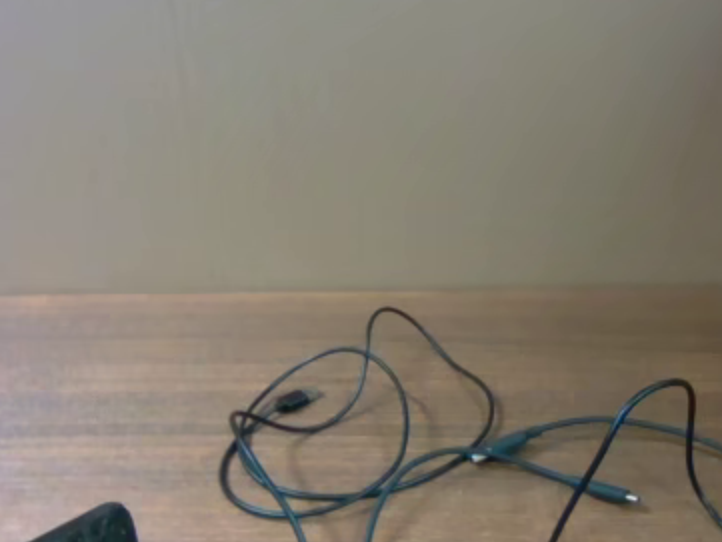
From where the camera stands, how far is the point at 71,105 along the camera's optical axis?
0.605 m

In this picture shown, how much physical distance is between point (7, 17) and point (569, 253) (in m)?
0.518

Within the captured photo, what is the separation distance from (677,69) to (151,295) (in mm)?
522

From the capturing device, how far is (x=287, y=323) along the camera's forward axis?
0.580 meters

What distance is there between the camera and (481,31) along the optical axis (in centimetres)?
53.4

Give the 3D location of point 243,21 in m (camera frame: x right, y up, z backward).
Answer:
(-0.093, 0.204, -0.558)

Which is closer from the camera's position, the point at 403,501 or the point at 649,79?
the point at 403,501

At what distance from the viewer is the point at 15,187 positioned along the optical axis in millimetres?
641

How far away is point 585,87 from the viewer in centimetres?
53.9

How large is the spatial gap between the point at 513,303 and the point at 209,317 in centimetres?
27.3

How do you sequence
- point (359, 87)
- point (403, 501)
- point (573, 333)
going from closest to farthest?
point (403, 501) < point (573, 333) < point (359, 87)

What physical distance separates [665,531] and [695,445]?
83mm

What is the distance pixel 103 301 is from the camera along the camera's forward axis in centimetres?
65.0

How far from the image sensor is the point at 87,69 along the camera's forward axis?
0.591m

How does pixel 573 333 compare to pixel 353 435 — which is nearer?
pixel 353 435

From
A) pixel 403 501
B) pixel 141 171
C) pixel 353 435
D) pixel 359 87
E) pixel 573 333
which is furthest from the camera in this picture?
pixel 141 171

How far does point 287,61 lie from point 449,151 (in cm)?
15.5

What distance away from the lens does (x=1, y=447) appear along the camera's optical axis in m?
0.448

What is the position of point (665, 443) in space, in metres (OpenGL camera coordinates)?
(0.193, -0.109, -0.384)

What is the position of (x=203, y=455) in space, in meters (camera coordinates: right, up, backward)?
(-0.097, -0.115, -0.418)

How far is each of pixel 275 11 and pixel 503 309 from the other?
1.032 feet

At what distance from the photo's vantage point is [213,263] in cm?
64.6

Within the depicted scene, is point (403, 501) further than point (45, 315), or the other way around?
point (45, 315)
